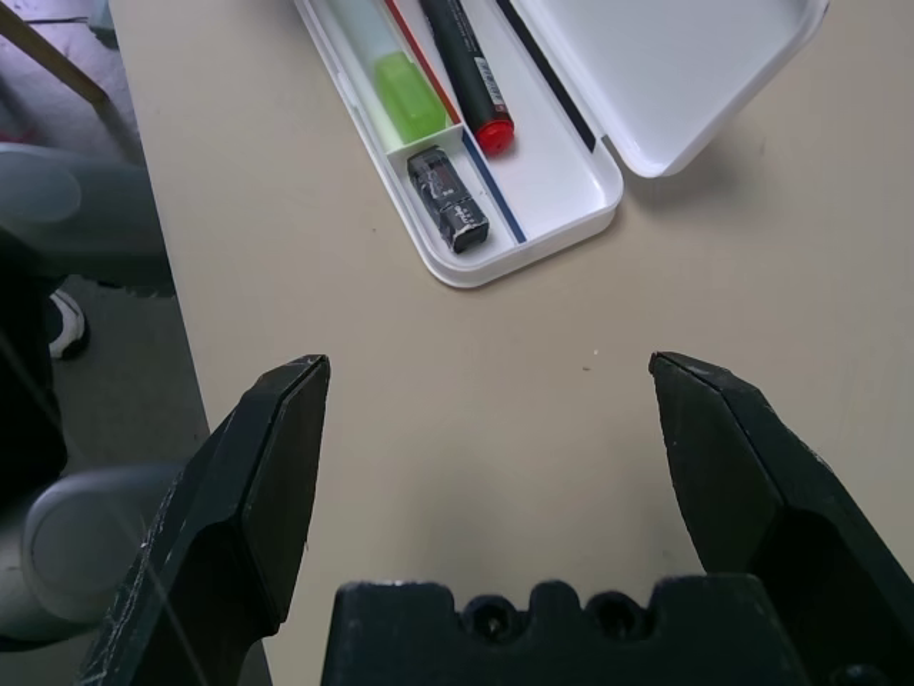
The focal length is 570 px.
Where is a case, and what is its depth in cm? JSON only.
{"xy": [646, 75], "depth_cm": 21.5}
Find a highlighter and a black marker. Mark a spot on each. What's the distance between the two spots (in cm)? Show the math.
Highlighter: at (414, 107), depth ≈ 23.4 cm
Black marker: at (474, 85), depth ≈ 23.9 cm
Gap across the image ≈ 2.8 cm
Depth gap = 23.9 − 23.4 = 0.5 cm
Total distance = √(gap across the image² + depth gap²) = √(2.8² + 0.5²) = 2.8 cm
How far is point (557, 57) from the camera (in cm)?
24.9
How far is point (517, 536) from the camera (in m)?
0.202
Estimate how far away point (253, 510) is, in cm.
8.4
